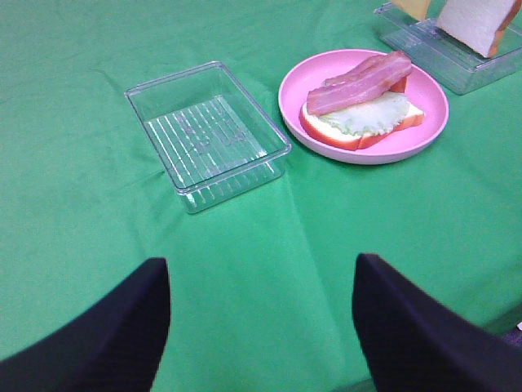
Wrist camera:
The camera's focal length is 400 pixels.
For the next grasp on the pink meat strip at (376, 77), shift left or shift right? Format: JSON
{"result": "right"}
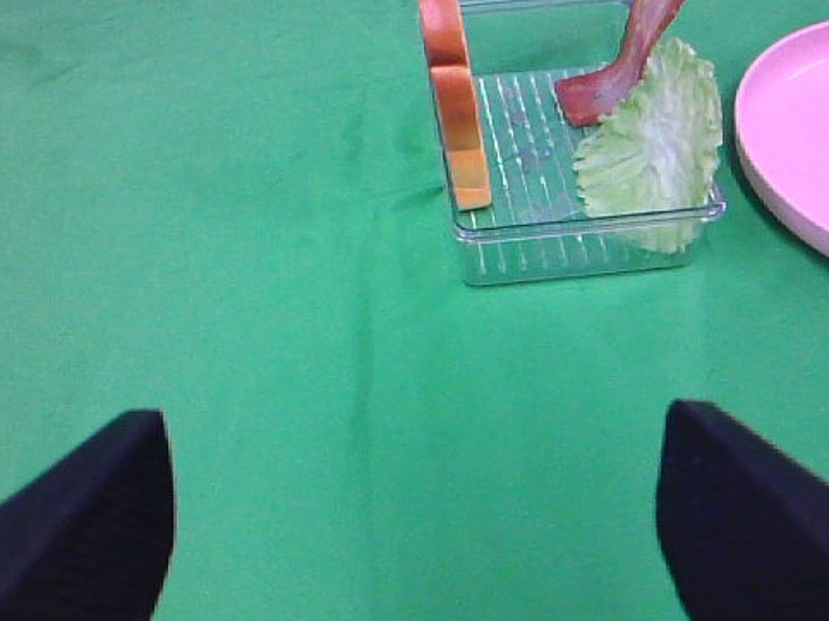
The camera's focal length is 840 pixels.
For the next grasp on the ruffled pale green lettuce leaf, shift left or shift right? Format: JSON
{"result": "right"}
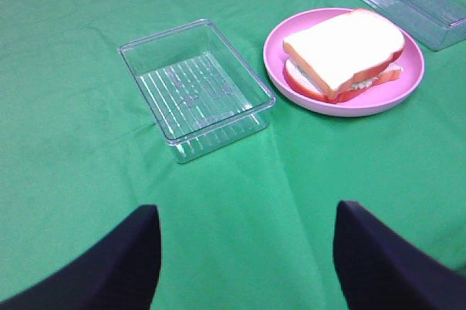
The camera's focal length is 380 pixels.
For the next grasp on the bread slice at (349, 48), shift left or shift right? Format: JSON
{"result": "right"}
